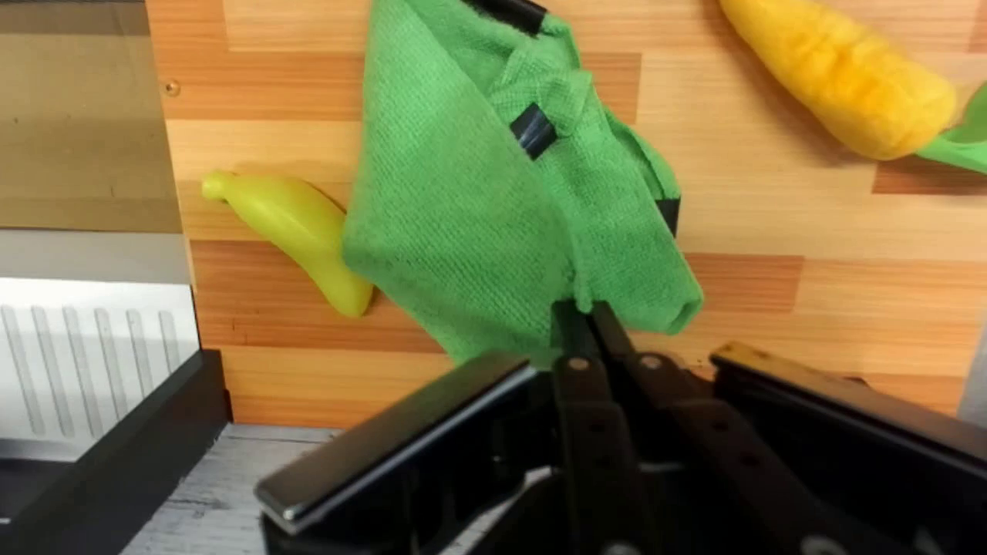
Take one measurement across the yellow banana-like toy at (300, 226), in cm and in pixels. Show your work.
Physical size ≈ 3.4 cm
Endpoints: (281, 249), (328, 195)
Size in pixels = √((328 - 281)² + (249 - 195)²) = 72 px
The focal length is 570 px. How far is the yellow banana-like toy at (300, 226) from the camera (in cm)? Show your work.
Depth = focal length · physical size / size in pixels = 570 · 3.4 / 72 = 26.9 cm
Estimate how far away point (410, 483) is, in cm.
9.6
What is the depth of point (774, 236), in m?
0.261
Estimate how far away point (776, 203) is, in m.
0.257
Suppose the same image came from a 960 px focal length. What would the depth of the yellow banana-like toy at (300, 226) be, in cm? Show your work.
Depth = focal length · physical size / size in pixels = 960 · 3.4 / 72 = 45.3 cm
